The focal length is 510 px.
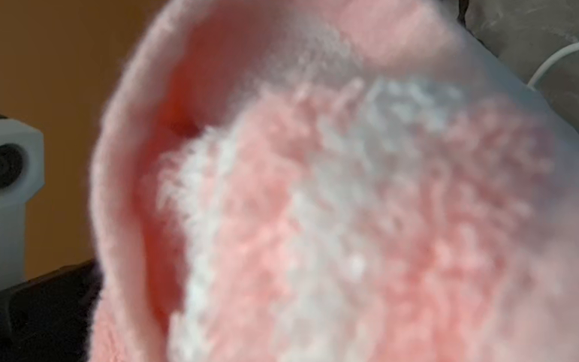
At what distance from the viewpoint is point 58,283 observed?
0.881ft

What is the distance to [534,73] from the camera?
0.507m

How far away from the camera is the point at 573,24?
1.603ft

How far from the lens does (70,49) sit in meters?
0.779

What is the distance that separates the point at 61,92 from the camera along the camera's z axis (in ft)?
2.552
